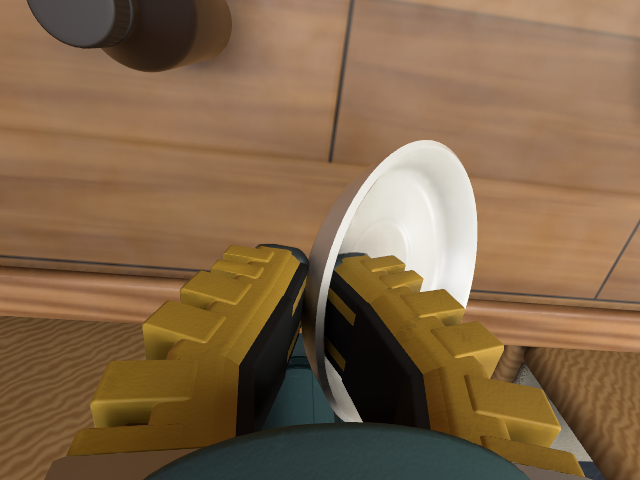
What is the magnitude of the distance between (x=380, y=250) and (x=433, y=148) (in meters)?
0.04

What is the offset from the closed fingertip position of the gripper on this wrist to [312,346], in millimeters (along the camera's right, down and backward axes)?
(0, 10, 6)

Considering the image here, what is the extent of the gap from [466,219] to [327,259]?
9.6cm

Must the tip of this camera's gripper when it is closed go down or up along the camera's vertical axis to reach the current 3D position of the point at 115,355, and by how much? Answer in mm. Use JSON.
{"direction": "down", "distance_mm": 197}

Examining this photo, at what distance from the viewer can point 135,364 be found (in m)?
0.07

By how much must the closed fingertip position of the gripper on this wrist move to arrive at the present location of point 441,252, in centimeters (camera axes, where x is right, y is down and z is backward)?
(6.2, -1.5, -6.6)

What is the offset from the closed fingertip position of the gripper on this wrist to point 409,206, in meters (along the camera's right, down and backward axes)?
(0.041, -0.036, -0.044)

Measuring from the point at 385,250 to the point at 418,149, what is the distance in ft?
0.15

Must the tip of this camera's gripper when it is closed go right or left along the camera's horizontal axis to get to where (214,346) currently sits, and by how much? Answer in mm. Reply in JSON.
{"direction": "left", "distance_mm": 19}

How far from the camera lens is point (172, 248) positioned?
38.0cm

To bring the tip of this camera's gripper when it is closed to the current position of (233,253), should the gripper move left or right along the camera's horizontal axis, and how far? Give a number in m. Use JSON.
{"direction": "left", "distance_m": 0.023}

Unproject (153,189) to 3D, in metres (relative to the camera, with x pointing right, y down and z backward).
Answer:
(-0.155, -0.047, -0.349)

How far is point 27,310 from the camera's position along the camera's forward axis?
0.39 meters

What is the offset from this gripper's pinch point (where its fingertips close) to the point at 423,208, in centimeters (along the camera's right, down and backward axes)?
(4.9, -3.5, -5.1)

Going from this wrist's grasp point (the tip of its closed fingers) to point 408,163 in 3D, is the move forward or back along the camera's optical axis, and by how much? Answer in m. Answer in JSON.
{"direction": "forward", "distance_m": 0.024}

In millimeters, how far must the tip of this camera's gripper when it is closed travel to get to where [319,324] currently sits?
11

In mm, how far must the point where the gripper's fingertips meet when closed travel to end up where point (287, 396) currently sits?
753

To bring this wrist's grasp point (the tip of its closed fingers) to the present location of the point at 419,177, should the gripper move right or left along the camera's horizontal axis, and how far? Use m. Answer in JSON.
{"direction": "right", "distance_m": 0.044}

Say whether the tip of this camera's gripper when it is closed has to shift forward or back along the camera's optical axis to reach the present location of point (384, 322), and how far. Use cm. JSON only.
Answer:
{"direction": "back", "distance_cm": 2.5}

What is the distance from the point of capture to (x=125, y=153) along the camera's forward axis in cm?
33.2
